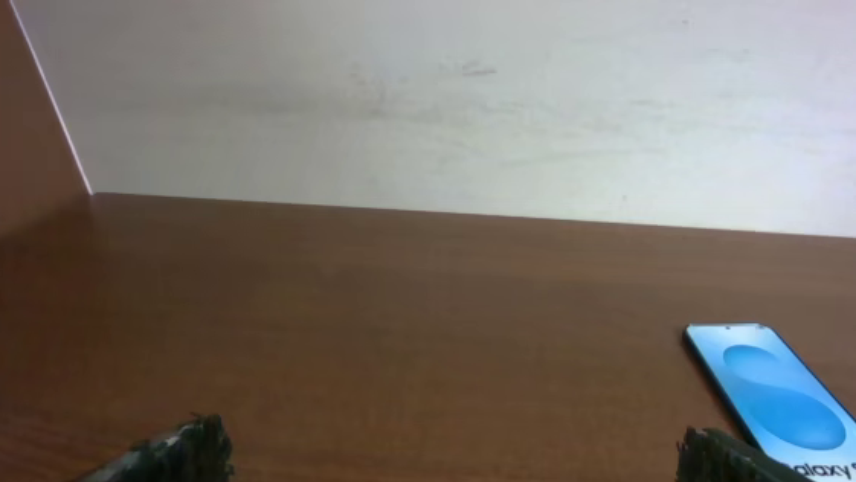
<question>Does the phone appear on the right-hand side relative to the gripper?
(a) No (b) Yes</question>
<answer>(b) Yes</answer>
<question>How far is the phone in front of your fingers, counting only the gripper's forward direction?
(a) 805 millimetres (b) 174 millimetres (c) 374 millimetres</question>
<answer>(b) 174 millimetres</answer>
